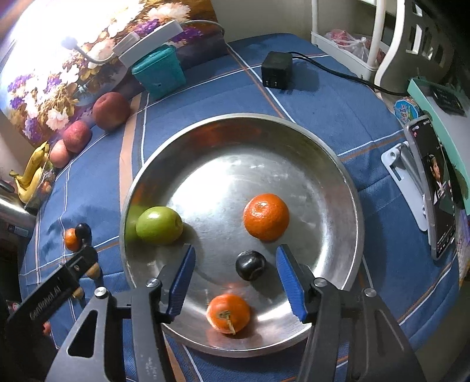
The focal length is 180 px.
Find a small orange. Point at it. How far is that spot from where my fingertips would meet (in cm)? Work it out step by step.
Where the fingertips would meet: pixel (235, 251), depth ≈ 12.9 cm
Small orange: pixel (266, 212), depth ≈ 14.1 cm
Forward = object depth − fingertip depth = 14.1 − 12.9 = 1.2 cm
Right of the fingertips ≈ 2.5 cm
Down from the fingertips ≈ -2.8 cm
Distance = √(forward² + right² + down²) = √(1.2² + 2.5² + (-2.8)²) = 3.9 cm
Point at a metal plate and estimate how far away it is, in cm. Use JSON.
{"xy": [222, 161], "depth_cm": 20.4}
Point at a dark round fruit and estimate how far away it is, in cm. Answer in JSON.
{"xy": [250, 264], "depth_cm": 14.3}
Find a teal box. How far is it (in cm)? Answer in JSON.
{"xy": [159, 70], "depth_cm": 22.7}
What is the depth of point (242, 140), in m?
0.195
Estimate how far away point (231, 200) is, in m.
0.188
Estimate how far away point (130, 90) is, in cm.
29.8
